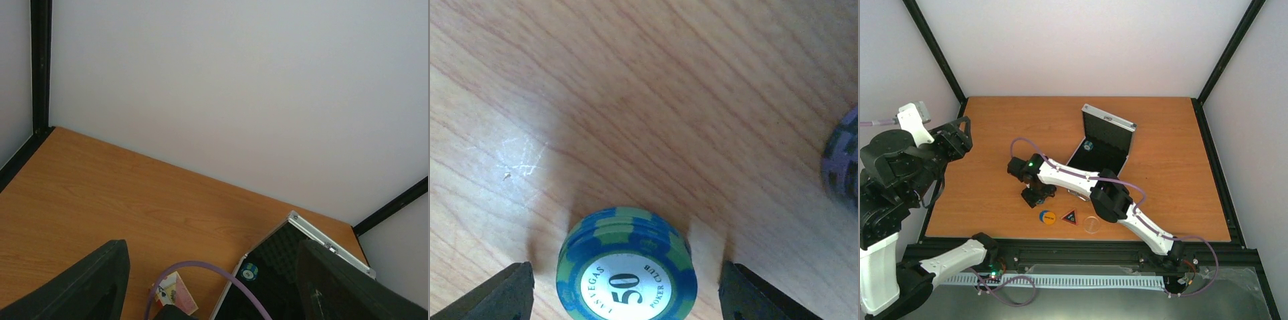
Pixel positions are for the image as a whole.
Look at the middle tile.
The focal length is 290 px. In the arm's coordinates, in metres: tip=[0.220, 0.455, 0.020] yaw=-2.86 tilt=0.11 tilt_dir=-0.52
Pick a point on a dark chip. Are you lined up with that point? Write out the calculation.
Dark chip: at (845, 161)
Where the gripper would land: (626, 277)
Error right in the picture ≈ 0.054 m
Error up in the picture ≈ 0.044 m
Picture right, in the arm's axes = (cos(yaw), sin(yaw)) = (cos(-2.86), sin(-2.86)) = (-0.961, -0.278)
Picture up, in the arm's axes = (-sin(yaw), cos(yaw)) = (0.278, -0.961)
Move = error right × picture right + error up × picture up = 0.054 × (-0.961, -0.278) + 0.044 × (0.278, -0.961) = (-0.040, -0.057) m
New position = tip + move = (0.220, 0.455) + (-0.040, -0.057) = (0.180, 0.398) m
Length of the move = √((-0.040)² + (-0.057)²) = 0.070 m
Lined up (within 0.02 m)? 0.070 ≥ 0.02, so no
